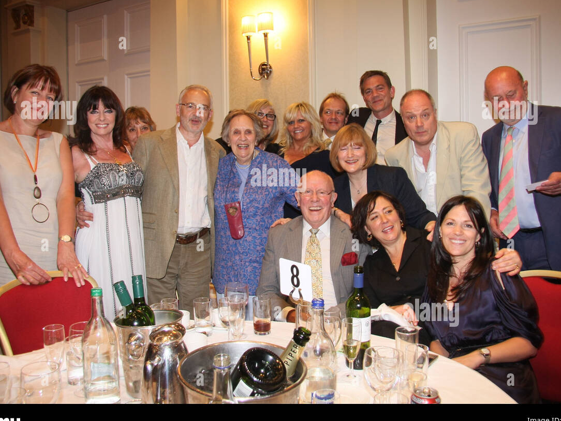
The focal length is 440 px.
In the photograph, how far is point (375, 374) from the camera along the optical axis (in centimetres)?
125

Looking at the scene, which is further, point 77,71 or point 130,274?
point 77,71

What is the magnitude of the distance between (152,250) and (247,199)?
0.70 metres

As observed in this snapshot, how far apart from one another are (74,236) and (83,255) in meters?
0.12

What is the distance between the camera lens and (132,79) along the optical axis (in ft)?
18.9

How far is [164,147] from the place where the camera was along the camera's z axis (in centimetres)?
292

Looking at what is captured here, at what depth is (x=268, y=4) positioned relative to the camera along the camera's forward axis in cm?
452

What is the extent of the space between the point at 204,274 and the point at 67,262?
100 centimetres

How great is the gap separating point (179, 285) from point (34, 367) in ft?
5.91

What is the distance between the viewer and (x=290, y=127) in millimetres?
3684

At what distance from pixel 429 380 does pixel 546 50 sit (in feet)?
10.6

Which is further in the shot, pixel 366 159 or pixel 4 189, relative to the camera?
pixel 366 159

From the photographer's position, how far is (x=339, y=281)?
2435 mm

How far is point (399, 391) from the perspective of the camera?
4.06 ft

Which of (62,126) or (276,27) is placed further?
(62,126)

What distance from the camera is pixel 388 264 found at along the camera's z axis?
236 cm

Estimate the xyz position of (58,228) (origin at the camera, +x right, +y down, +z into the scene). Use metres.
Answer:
(-1.25, 0.10, 2.47)

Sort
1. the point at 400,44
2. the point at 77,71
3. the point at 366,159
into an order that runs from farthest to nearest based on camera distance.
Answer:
the point at 77,71 > the point at 400,44 > the point at 366,159

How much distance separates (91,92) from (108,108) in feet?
0.46

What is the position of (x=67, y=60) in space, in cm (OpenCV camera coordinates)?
(-314, -222, 644)

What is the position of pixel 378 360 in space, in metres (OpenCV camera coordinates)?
(0.27, 0.42, 1.24)

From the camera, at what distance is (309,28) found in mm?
4232

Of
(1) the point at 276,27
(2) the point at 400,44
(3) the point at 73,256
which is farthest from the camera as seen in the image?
(1) the point at 276,27
